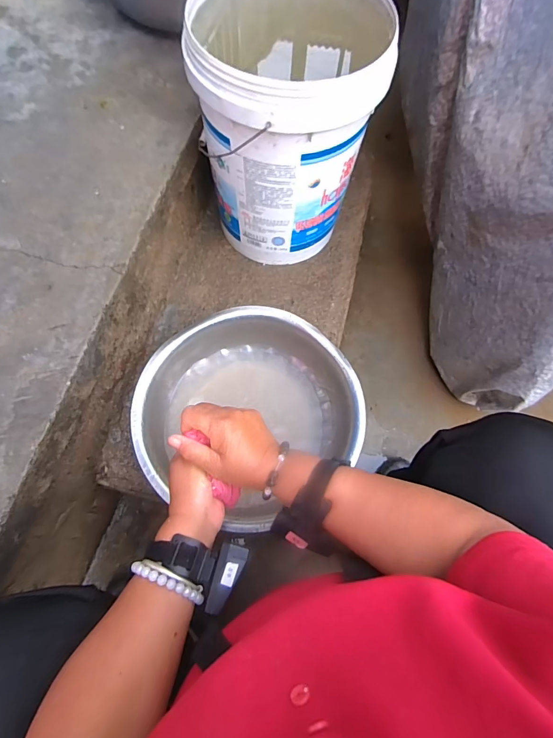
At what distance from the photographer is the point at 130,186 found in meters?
0.61

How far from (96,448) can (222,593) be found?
0.39m

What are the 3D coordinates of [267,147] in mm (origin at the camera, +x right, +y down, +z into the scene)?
(-15, -322, 555)

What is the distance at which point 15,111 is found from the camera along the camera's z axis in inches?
25.55

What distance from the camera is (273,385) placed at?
2.234ft

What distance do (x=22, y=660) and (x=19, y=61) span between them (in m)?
0.95

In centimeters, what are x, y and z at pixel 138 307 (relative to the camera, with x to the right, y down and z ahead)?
(-24.9, -10.9, 66.5)

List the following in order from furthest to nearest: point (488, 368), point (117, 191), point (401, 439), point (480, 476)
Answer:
point (401, 439) > point (488, 368) > point (117, 191) > point (480, 476)

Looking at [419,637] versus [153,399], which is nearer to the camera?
[419,637]

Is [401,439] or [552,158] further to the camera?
[401,439]

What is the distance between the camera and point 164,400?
635 millimetres

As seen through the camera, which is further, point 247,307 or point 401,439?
point 401,439

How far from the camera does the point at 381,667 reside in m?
0.21

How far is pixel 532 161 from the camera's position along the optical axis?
1.816ft

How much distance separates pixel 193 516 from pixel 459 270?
69.0 centimetres

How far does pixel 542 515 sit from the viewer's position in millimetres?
347

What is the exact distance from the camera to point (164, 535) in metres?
0.38

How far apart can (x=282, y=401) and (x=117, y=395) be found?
300 mm

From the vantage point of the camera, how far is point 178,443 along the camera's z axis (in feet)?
1.30

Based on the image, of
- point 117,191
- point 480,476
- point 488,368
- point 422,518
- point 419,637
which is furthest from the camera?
point 488,368

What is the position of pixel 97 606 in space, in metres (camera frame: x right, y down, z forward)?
(-0.190, 0.252, 0.381)

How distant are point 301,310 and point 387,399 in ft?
0.98

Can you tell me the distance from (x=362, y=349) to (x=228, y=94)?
59.2 centimetres
